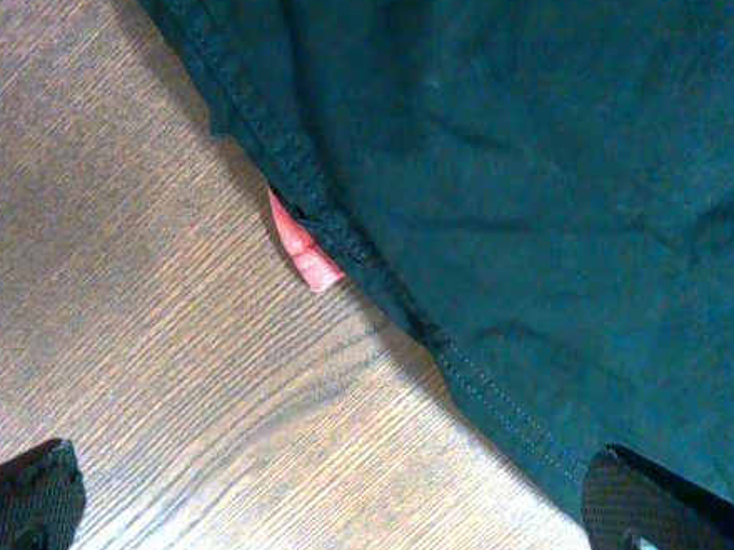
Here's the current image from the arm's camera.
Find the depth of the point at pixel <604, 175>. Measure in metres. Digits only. 0.213
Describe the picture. A dark teal piece of stitched fabric lies on a wood-grain surface with a small red piece peeking out from under its edge, and dark gripper tips show at the bottom corners.
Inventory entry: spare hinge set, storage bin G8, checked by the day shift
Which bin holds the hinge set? The hinge set is in bin G8.
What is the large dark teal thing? Stitched fabric, likely a garment
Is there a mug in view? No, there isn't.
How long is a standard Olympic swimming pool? An Olympic swimming pool is 50 metres long.
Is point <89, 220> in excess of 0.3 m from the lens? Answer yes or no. No
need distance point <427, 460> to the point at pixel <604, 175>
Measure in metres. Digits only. 0.133
